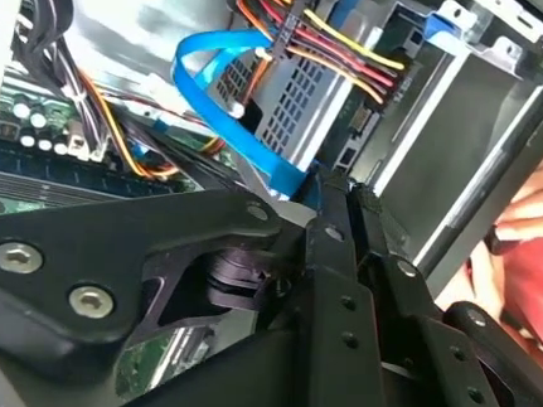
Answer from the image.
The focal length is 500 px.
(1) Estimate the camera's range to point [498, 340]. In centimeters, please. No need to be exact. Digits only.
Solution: 11
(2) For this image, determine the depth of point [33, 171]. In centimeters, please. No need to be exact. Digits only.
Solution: 29
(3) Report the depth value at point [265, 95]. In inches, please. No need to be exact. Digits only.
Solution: 10
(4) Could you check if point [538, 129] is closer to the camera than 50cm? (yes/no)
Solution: Yes
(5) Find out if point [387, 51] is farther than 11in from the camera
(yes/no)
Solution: No
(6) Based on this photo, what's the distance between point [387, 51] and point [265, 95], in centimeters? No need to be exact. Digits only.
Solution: 8
